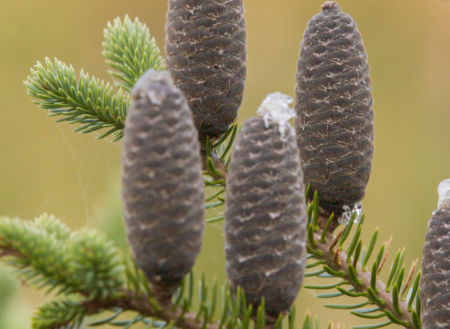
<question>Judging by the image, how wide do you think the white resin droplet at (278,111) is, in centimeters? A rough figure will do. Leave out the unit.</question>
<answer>1</answer>
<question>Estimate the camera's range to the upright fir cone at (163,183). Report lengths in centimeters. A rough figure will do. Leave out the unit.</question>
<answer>18</answer>
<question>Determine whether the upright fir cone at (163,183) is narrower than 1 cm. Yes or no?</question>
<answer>No</answer>
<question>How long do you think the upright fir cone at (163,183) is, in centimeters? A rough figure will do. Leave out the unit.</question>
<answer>7</answer>
